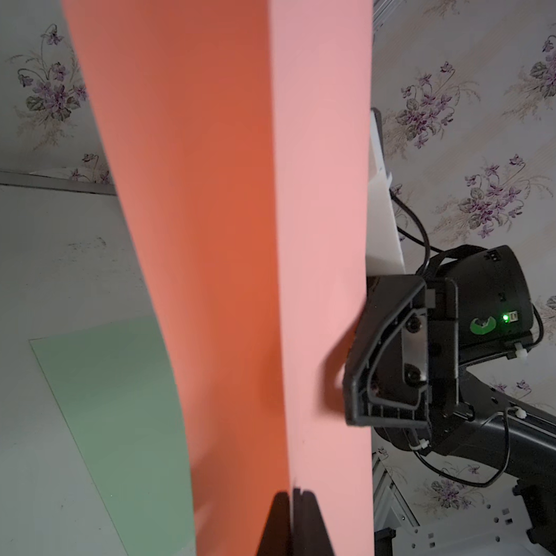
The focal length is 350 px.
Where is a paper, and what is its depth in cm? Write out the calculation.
Pixel: (105, 366)
Edge pixels: (91, 329), (189, 541)
Apparent size = √((189 - 91)² + (541 - 329)²) = 234 px
Physical size ≈ 29.5 cm
Depth = focal length · physical size / apparent size = 350 · 29.5 / 234 = 44.1 cm
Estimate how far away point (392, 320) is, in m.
0.158
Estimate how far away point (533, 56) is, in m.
0.607
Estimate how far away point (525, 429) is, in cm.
29.6
